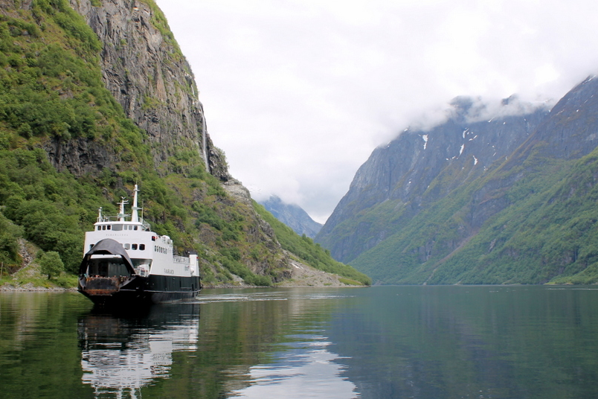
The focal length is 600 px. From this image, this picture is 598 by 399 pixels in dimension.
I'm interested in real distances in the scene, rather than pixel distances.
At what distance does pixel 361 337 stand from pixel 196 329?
12.5 metres

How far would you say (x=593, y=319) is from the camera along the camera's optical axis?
57110mm

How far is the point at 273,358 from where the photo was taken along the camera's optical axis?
30.2 metres

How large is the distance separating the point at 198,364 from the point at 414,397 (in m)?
10.7

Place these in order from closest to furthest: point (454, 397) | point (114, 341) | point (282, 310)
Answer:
point (454, 397)
point (114, 341)
point (282, 310)

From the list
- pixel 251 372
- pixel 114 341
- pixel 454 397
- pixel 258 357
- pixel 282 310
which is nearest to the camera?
pixel 454 397

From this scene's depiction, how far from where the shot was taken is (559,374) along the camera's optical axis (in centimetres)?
2611

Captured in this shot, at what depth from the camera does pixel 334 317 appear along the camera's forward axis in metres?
61.2

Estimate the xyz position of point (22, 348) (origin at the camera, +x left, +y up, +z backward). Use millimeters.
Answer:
(14410, -7787, -30516)

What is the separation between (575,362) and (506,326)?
2156cm

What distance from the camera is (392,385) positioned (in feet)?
77.3

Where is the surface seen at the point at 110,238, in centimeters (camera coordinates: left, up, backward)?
(2243, -467, -7005)

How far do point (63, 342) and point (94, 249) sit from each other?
110 feet

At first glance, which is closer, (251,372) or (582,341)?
(251,372)

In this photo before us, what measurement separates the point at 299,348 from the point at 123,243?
42.6 m

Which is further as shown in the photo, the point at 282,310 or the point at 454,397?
the point at 282,310

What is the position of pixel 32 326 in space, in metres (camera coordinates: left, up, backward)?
(19.28, -9.18, -42.36)

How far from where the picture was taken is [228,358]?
29.6 metres

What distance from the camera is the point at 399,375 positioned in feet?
84.3

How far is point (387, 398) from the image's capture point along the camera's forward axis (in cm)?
2118

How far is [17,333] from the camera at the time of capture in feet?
124

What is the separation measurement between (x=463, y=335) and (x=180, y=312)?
3326cm
